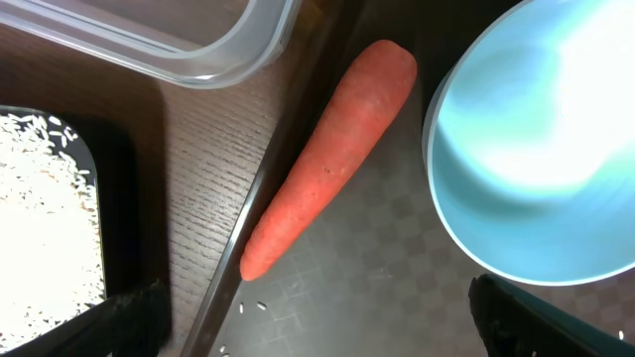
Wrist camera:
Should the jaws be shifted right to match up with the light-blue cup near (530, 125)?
yes
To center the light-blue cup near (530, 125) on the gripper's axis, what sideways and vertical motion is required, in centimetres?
right 11.0, up 2.4
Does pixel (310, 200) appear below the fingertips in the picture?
no
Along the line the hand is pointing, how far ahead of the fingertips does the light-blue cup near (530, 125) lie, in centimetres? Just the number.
9.1
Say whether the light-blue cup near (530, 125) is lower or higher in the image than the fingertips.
higher
